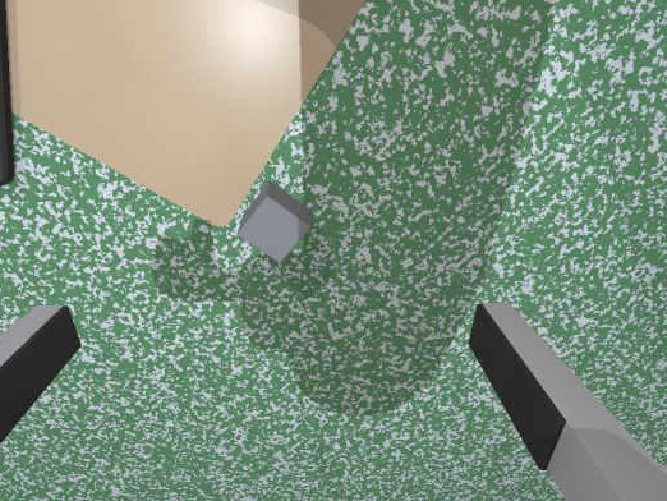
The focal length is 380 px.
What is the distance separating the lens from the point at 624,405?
0.33m

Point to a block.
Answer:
[275,223]

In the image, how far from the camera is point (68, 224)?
214 millimetres

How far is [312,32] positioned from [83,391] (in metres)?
0.28

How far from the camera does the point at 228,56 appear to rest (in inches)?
7.38

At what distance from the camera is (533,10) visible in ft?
0.64

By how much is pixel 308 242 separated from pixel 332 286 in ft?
0.12

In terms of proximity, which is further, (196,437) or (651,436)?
(651,436)

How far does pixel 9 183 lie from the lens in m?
0.20

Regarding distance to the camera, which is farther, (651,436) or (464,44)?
(651,436)

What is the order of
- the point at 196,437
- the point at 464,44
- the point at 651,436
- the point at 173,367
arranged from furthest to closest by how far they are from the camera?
1. the point at 651,436
2. the point at 196,437
3. the point at 173,367
4. the point at 464,44

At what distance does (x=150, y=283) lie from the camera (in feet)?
0.78

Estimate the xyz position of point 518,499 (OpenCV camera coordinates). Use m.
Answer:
(0.176, 0.239, 0.373)

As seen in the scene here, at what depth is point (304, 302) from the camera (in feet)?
0.83

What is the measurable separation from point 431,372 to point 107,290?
236 millimetres

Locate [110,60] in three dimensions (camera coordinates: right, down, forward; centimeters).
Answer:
(-11.0, -9.4, 18.2)

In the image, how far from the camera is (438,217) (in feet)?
0.78

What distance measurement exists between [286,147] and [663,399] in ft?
1.20
